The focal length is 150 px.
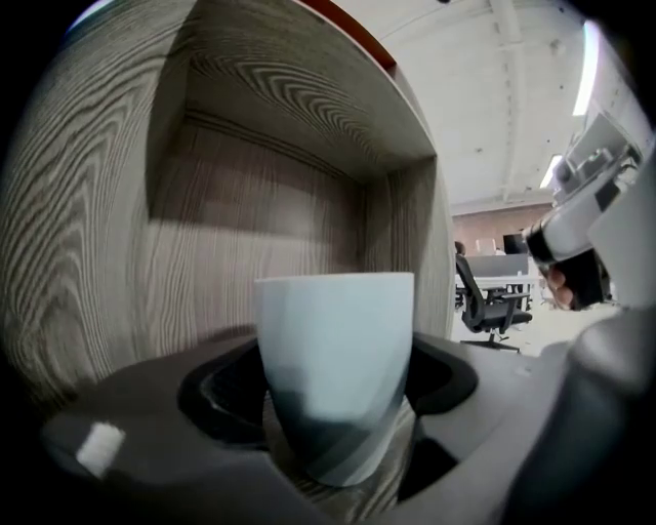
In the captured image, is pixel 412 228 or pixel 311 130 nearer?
pixel 311 130

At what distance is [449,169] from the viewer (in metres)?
2.342

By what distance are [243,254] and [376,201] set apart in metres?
0.182

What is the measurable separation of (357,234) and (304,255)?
0.096 meters

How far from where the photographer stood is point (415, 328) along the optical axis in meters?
0.160

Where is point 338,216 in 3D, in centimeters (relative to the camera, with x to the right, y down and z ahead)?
(1.1, -6.1, 20.4)

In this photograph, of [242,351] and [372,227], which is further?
[372,227]

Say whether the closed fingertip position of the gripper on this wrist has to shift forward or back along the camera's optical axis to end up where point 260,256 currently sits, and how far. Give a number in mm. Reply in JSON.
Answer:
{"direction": "forward", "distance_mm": 25}

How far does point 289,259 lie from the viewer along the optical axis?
0.509 ft

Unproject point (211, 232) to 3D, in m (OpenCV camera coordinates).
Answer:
(-0.097, -0.024, 0.107)

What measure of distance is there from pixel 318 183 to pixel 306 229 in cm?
6.6

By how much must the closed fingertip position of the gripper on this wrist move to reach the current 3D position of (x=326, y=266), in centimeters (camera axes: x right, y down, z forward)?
(-1.3, -4.8, 7.6)

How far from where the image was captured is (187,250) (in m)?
0.093

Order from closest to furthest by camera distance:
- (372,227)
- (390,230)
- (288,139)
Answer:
(288,139), (390,230), (372,227)

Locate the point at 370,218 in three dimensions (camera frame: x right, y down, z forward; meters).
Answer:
(0.057, -0.062, 0.214)

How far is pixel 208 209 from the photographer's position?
10.5cm

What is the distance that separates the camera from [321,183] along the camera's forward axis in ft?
0.615

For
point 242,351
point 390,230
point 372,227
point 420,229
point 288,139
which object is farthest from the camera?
point 372,227

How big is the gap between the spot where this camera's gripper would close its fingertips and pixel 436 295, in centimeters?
11.3

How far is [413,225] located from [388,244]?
39mm

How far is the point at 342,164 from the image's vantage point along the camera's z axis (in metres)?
0.181

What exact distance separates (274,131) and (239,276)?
0.145 metres

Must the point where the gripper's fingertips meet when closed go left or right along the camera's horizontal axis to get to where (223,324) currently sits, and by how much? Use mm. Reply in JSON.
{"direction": "left", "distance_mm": 97}

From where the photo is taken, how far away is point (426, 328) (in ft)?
0.491

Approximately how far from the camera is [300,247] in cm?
16.5

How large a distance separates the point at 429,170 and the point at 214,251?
236 mm

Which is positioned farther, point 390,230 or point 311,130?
point 390,230
